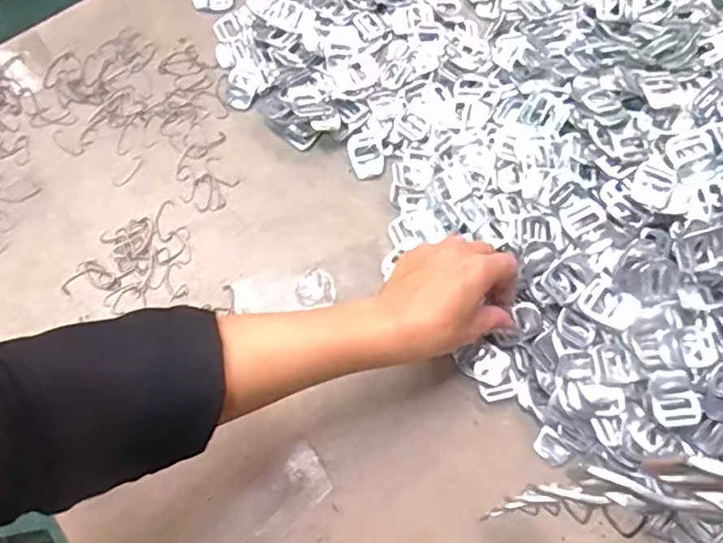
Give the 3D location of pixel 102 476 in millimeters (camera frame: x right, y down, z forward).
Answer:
(-129, 102, 306)

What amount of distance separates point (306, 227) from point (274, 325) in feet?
0.627

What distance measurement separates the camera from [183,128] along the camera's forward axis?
56.1 centimetres

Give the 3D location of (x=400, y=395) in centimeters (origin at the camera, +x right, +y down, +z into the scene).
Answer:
(3.0, 9.6, 47.2)

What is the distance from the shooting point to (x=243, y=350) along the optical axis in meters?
0.328

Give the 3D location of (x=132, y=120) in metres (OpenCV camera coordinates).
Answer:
(-0.212, -0.139, 0.566)

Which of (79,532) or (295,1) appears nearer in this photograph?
(79,532)

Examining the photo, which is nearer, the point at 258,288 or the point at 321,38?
the point at 258,288

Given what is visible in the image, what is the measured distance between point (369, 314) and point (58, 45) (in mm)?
443

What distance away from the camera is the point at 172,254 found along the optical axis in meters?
0.516

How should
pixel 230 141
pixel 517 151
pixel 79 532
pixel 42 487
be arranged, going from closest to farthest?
pixel 42 487, pixel 79 532, pixel 517 151, pixel 230 141

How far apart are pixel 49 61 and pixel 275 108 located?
0.232 metres

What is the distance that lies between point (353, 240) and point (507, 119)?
16.9 centimetres

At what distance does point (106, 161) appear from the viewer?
1.804ft

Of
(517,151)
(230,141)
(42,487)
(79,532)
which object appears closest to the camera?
(42,487)

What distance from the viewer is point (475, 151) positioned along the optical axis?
1.698 ft

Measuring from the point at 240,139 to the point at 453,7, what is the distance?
0.253 metres

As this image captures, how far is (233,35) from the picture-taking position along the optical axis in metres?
0.600

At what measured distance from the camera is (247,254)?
20.25 inches

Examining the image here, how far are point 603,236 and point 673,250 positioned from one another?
49 mm

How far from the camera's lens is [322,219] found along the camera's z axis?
52.9 centimetres

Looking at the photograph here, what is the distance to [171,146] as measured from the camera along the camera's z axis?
21.91 inches

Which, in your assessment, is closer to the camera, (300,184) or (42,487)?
(42,487)
